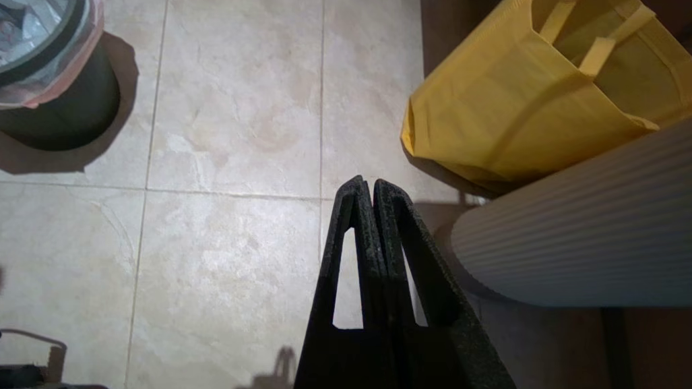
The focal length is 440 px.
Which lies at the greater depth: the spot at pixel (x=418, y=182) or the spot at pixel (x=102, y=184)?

My answer is the spot at pixel (x=418, y=182).

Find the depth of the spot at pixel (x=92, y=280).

Roughly 68.3 cm from the viewpoint.

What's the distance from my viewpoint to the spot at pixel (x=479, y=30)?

About 64.5 cm from the camera.

